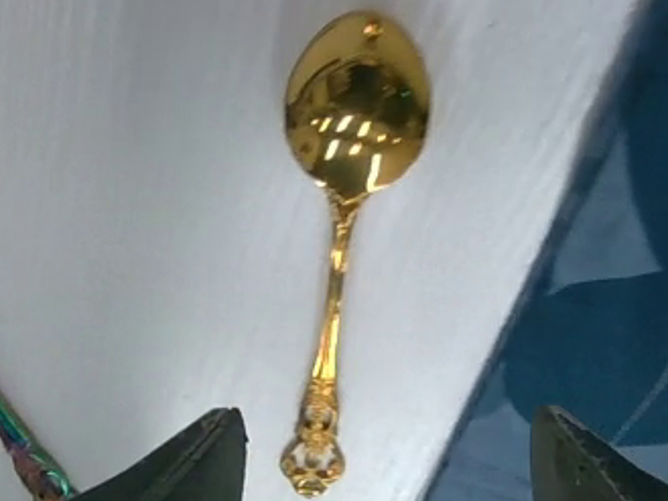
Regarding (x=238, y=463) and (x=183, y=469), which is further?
(x=238, y=463)

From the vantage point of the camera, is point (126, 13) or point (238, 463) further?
point (126, 13)

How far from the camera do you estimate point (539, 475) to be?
13.7 cm

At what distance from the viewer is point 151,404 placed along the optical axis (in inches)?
9.83

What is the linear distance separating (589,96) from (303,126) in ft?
0.23

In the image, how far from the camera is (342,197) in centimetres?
20.4

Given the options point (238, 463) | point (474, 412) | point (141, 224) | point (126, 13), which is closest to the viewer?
point (238, 463)

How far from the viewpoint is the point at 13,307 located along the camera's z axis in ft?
0.77

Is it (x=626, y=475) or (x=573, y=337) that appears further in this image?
(x=573, y=337)

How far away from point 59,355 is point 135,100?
0.09 m

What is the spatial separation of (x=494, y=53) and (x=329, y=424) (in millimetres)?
123

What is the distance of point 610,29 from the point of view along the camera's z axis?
0.18m

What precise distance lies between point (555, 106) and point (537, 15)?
0.02 meters

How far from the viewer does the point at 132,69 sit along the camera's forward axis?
0.20 m

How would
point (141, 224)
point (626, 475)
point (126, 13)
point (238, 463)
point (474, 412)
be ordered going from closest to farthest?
point (626, 475)
point (238, 463)
point (126, 13)
point (141, 224)
point (474, 412)

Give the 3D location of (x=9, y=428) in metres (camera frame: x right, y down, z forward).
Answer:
(-0.104, 0.057, 0.254)

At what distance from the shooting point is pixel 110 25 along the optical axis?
0.19 m

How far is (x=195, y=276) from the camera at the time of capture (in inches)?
8.87

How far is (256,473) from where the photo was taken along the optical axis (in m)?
0.26

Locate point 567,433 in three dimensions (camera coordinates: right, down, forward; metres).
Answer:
(0.037, 0.029, 0.122)

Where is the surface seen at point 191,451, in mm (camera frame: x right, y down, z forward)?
(-21, 30, 117)

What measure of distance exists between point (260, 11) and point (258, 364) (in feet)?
0.34

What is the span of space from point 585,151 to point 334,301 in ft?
0.26
